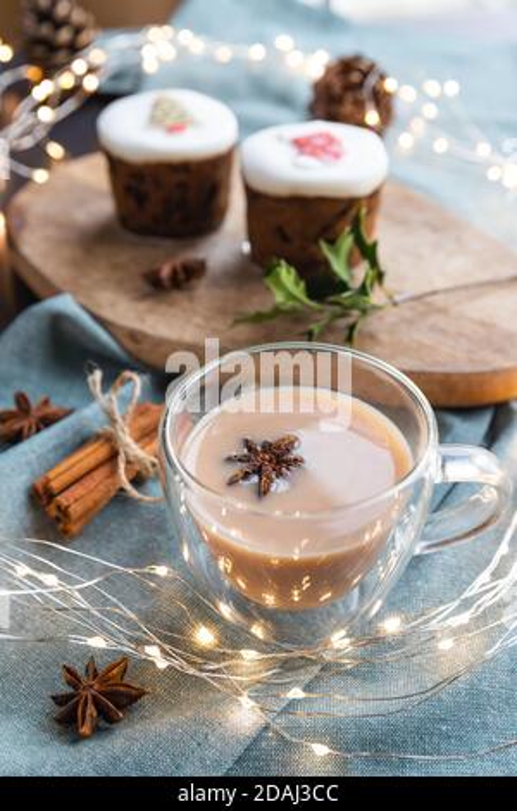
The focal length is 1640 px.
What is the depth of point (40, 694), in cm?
59.9
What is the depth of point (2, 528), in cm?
65.6
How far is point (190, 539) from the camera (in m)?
0.611
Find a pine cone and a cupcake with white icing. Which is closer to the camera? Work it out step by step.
Pine cone: at (354, 94), depth ≈ 86.2 cm
Cupcake with white icing: at (309, 188), depth ≈ 74.9 cm
Depths: 74.9 < 86.2
Closer: cupcake with white icing
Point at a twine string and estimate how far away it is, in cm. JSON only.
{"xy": [124, 430], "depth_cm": 67.5}
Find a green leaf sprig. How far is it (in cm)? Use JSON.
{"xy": [343, 290], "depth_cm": 74.0}
